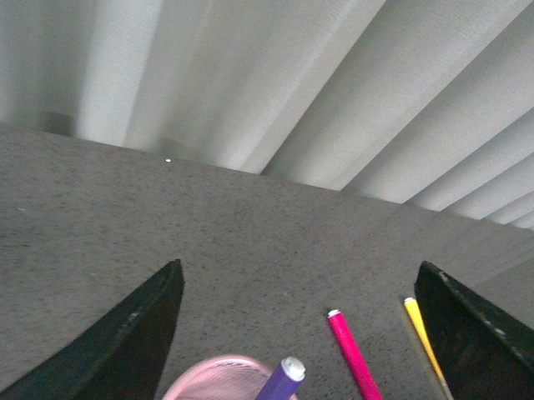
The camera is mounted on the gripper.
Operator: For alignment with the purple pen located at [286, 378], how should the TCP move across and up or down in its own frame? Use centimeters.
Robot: Go 0.1 cm right and 9.7 cm down.
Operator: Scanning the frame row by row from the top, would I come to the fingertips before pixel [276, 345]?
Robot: Yes.
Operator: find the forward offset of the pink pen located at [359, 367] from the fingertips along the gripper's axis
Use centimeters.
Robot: Looks like 13.5 cm.
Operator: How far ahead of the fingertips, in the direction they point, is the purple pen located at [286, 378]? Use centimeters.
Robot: Looks like 2.7 cm.
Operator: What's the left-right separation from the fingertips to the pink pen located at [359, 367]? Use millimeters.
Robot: From here, 86 mm right.
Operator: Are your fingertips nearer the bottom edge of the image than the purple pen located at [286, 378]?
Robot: No.
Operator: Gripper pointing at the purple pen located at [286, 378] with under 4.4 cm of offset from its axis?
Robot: No
